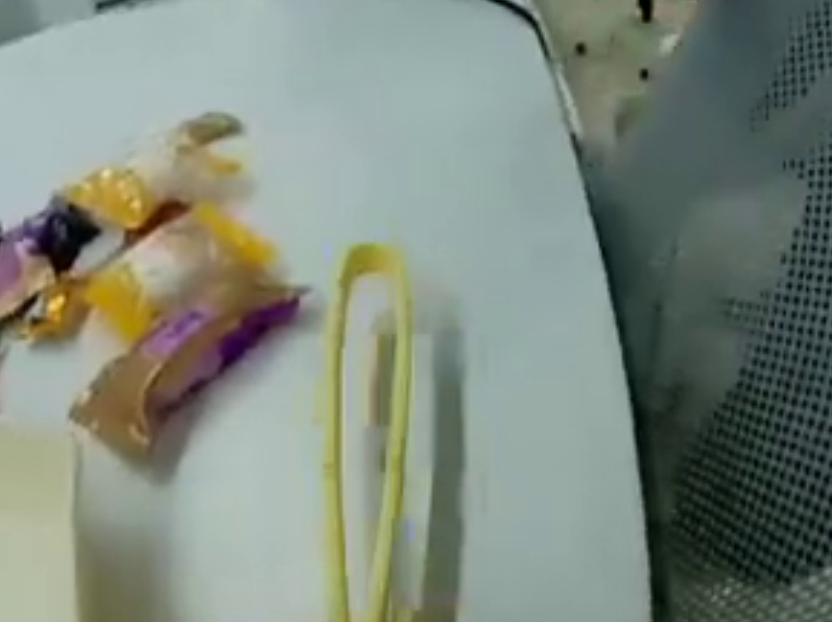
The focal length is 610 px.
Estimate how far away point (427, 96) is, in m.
0.33
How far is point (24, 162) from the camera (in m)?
0.37
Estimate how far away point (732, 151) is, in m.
0.16
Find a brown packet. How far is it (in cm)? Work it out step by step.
Location: (220, 323)
Opposite edges: (98, 437), (263, 281)
Size in pixels = sqrt((263 - 98)**2 + (437 - 281)**2) = 227 px
True size ~ 7.9 cm
Distance from the camera = focal length * true size / size in pixels = 610 * 7.9 / 227 = 21.2 cm
